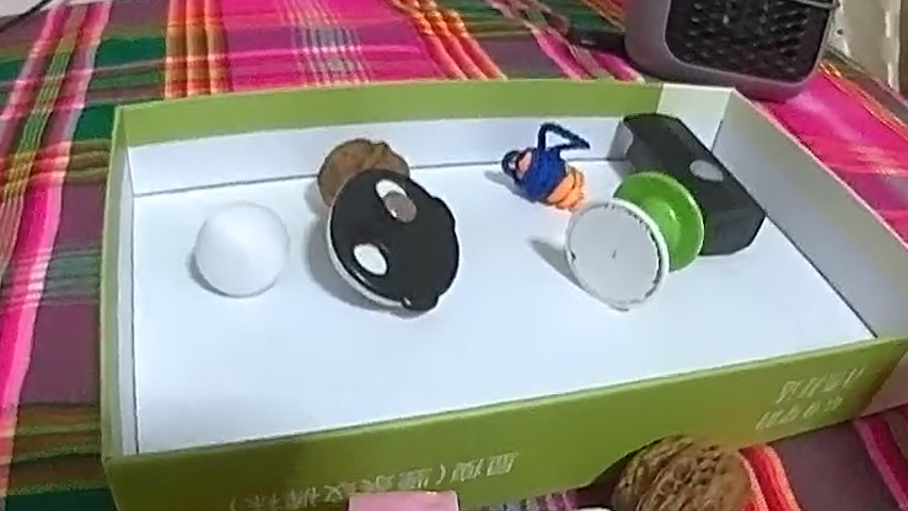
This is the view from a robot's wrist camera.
Q1. If you rotated this photo by 180 degrees, would the blue-orange toy be the lower of the two, compared with the white ball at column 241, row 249?
A1. yes

Q2. A curtain is lowered over the photo from its top edge. Which of the white ball or the walnut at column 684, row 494 gets covered first?
A2. the white ball

Q3. Would sliding the blue-orange toy a little leftward in the image bring it nearer to the walnut?
A3. no

Q4. Counting pixel columns from the left edge, does the green box at column 180, row 155 come before the middle column?
A4. yes

Q5. Would the blue-orange toy have a bigger row number than the walnut in an image array where row 0 is the top?
A5. no

Q6. If a person looks straight into the lens, is the white ball on their right side relative to the walnut?
A6. yes

